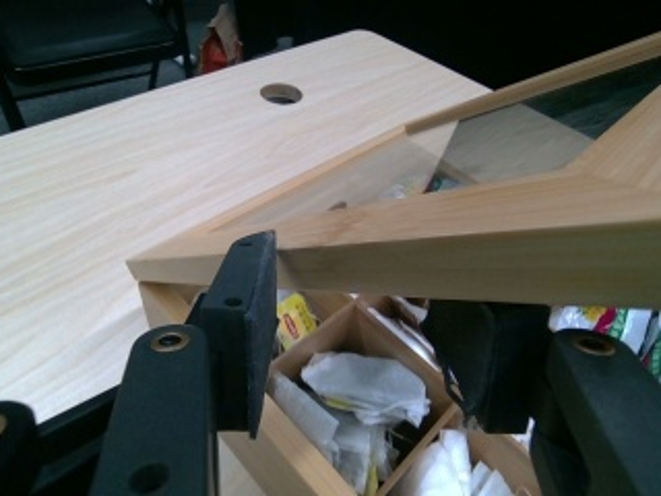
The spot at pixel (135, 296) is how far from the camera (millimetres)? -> 306
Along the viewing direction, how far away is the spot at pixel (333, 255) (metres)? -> 0.094
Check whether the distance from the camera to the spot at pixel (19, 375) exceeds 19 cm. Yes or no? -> Yes
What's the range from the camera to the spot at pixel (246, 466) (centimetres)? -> 23.6
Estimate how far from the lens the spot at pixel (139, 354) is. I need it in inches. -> 2.6
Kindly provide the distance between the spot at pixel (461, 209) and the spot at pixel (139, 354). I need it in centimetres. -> 6.0
